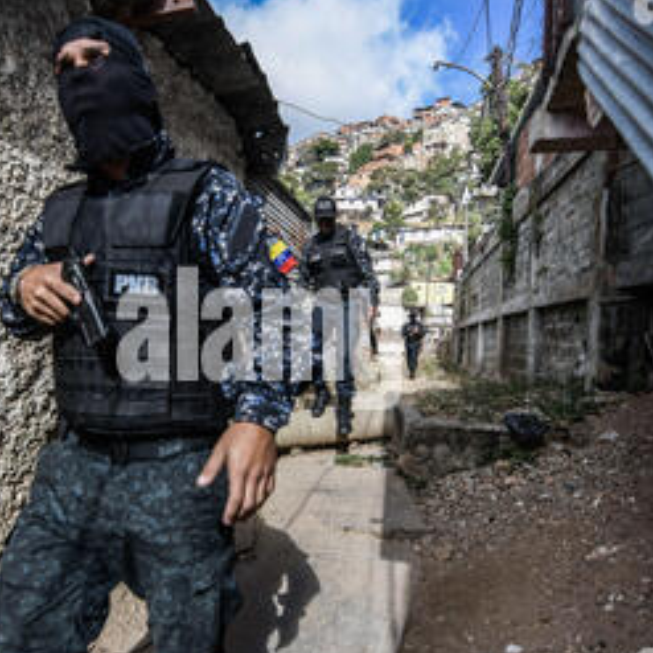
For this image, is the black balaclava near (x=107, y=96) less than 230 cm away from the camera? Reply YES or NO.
YES
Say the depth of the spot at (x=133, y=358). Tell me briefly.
Estimated at 117.8 cm.
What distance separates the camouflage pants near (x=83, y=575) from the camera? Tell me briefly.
Depth: 118.3 cm.
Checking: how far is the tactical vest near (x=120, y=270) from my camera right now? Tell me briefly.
Depth: 118.7 cm.
